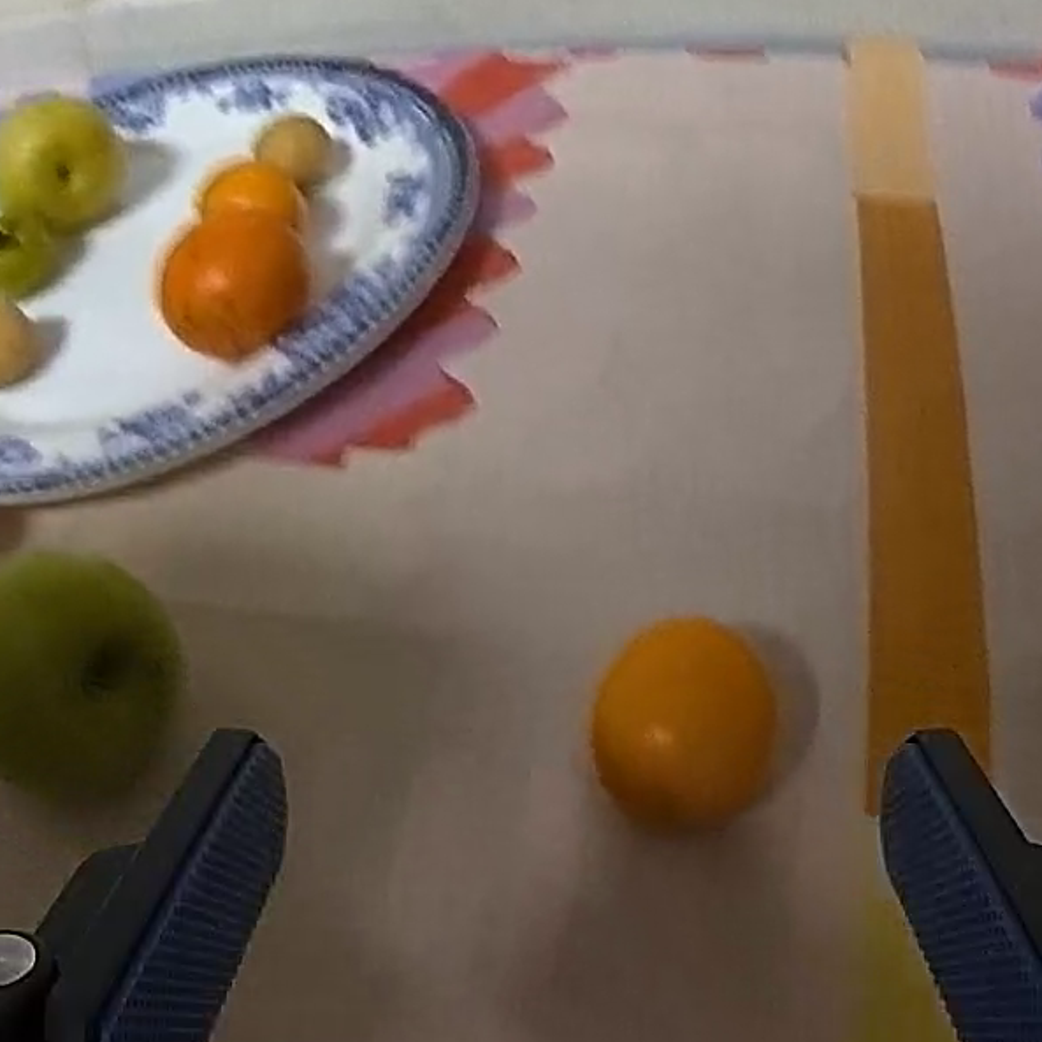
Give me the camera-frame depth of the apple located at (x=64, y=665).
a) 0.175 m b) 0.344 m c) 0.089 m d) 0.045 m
a)
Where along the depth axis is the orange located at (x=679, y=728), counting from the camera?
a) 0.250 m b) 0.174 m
b)
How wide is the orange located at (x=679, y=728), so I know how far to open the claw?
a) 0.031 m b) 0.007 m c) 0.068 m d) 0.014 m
a)
